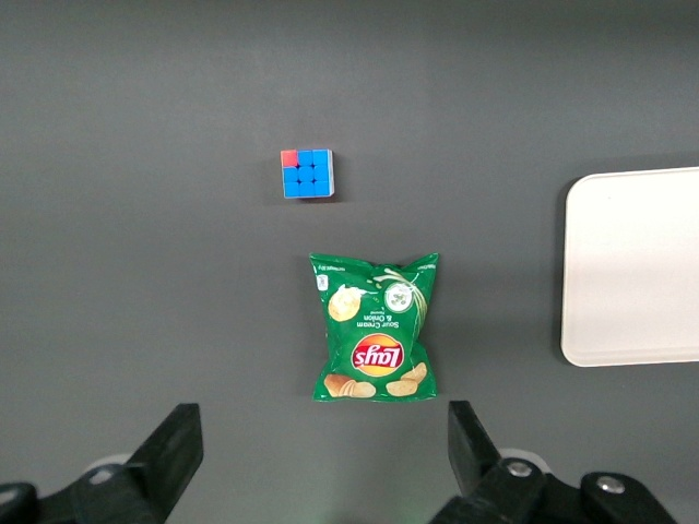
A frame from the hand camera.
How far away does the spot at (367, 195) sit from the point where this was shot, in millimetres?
548
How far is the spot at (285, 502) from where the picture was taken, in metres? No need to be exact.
0.65
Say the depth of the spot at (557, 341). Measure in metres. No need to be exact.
0.59
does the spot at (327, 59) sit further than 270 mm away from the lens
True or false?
true
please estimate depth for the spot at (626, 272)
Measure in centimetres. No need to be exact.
56
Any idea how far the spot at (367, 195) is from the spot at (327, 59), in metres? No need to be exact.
0.17
